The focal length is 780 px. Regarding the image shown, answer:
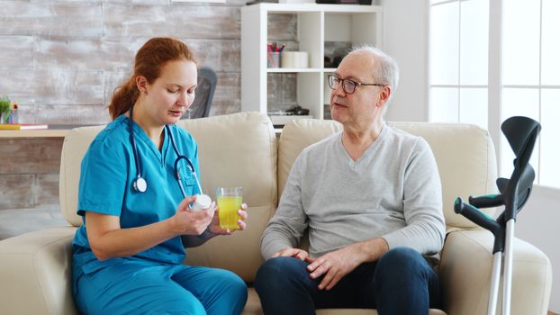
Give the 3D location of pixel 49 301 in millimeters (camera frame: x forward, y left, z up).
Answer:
(2090, 620, -387)

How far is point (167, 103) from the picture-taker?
218 cm

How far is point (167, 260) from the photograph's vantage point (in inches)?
89.4

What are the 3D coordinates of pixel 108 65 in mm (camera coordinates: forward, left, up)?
(5016, 1110, 597)

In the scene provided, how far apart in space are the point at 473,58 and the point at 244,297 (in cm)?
246

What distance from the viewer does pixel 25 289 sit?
6.81 feet

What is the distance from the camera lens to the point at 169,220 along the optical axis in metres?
2.03

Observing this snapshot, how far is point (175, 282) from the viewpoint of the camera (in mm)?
2203

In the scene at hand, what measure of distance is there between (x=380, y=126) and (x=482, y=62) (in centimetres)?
174

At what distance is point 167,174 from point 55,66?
2.91 meters

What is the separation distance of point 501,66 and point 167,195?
229 cm

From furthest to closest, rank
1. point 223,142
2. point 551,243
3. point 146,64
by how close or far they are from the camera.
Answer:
point 551,243, point 223,142, point 146,64

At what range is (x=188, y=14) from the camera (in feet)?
16.9

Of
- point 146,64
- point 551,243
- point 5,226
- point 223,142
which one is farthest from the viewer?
point 5,226

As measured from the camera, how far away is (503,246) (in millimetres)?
1888

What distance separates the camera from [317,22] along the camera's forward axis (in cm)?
507

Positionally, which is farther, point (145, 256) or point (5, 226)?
point (5, 226)

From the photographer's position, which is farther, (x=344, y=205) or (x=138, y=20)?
(x=138, y=20)

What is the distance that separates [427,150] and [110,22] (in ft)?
10.0

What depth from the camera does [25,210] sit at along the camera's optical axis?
4906 mm

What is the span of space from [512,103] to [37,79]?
2886mm

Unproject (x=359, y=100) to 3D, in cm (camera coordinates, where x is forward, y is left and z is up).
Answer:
(253, -26, 19)

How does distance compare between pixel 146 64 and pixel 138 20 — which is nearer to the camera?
pixel 146 64
